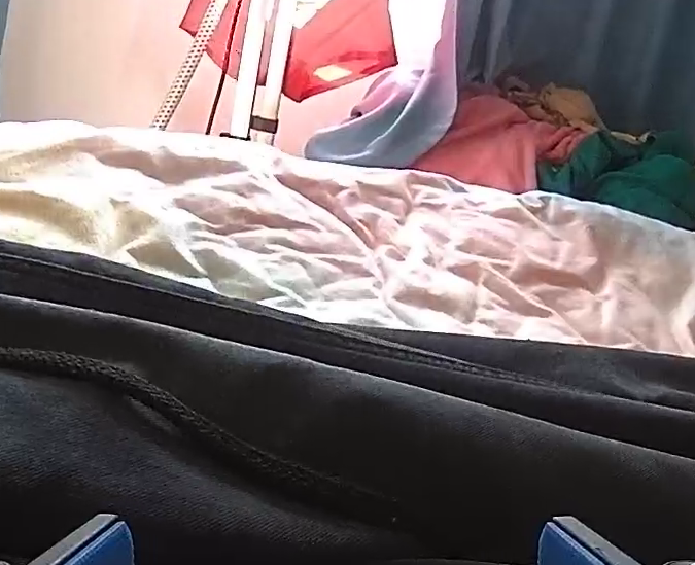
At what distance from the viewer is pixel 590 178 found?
4.509ft

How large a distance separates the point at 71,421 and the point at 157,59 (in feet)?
5.199

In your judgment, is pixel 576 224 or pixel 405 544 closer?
pixel 405 544

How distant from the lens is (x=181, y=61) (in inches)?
66.35

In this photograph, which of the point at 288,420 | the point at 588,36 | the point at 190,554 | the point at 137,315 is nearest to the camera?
the point at 190,554

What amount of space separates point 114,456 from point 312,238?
34.7 centimetres

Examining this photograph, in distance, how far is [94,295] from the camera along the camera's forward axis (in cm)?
33.4

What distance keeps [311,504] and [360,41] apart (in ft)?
4.035

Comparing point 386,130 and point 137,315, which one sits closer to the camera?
point 137,315

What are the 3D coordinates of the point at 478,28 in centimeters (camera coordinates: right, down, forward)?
(26.6, -52.2, 149.6)

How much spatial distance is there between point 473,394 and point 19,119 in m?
1.654

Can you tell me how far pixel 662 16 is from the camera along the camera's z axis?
162.6 cm

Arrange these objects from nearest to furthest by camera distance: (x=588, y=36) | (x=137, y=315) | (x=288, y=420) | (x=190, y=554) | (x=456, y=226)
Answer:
(x=190, y=554), (x=288, y=420), (x=137, y=315), (x=456, y=226), (x=588, y=36)

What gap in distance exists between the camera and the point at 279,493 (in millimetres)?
259

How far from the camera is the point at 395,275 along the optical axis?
1.823 feet

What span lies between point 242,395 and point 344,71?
1.202 m

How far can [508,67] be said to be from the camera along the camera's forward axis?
162.5 centimetres

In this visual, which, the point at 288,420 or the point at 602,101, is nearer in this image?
the point at 288,420

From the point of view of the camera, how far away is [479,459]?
280 millimetres

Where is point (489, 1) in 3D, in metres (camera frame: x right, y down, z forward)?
(0.290, -0.579, 1.482)

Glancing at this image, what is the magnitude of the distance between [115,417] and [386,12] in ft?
4.038

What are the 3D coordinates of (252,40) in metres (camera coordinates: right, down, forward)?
(-0.150, -0.389, 1.183)

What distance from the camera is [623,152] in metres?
1.388
